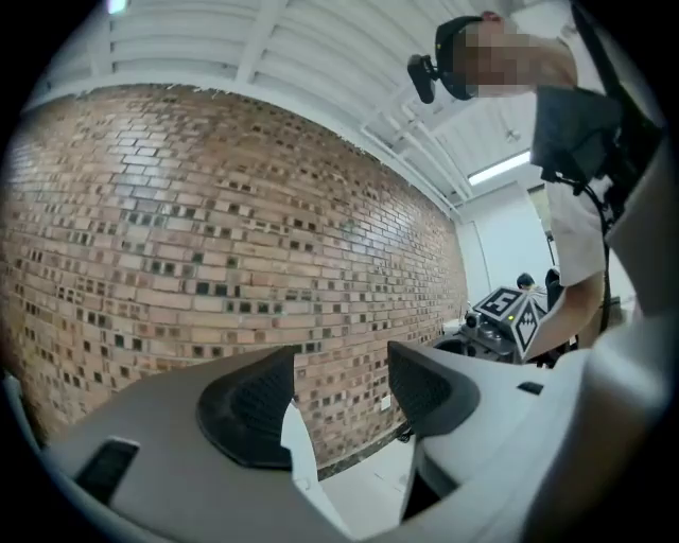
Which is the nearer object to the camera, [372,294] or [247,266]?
[247,266]

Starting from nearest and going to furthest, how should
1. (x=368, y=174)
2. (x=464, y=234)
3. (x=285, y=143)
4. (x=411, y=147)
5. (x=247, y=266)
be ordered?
(x=247, y=266)
(x=285, y=143)
(x=368, y=174)
(x=411, y=147)
(x=464, y=234)

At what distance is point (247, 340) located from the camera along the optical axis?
565 mm

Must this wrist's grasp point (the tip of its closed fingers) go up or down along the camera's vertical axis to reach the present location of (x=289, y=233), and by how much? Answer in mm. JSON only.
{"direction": "up", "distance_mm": 216}

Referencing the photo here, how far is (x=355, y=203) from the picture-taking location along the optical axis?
3.591ft

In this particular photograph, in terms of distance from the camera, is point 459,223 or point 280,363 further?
point 459,223

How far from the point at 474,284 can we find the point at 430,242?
54.04 inches

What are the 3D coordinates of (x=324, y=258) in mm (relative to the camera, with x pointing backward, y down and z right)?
(-854, -44, -92)

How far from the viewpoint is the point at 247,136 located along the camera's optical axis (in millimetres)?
715

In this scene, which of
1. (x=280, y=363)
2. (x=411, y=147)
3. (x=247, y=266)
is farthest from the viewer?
(x=411, y=147)

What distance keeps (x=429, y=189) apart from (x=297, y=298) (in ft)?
7.64

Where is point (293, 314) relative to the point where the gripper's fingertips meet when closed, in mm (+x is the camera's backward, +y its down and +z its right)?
(-590, 167, -227)

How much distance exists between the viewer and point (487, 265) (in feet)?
6.66

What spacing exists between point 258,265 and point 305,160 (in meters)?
0.74

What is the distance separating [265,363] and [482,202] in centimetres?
344.2

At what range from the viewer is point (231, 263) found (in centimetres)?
59.2

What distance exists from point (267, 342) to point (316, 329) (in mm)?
236

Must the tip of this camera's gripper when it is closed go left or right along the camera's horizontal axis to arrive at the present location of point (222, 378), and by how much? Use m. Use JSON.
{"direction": "left", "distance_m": 0.053}

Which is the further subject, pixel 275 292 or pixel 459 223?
pixel 459 223

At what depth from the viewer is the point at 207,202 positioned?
0.56 meters

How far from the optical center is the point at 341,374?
760 mm

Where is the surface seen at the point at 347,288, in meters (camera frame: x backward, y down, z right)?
(-0.900, 0.128, 0.035)

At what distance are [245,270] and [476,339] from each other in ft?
2.46

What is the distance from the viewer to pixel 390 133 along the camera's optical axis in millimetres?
1487

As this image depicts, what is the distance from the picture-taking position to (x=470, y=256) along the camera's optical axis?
2271mm

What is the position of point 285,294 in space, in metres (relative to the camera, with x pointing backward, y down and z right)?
(-0.700, 0.127, -0.251)

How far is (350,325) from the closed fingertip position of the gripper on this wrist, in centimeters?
80.2
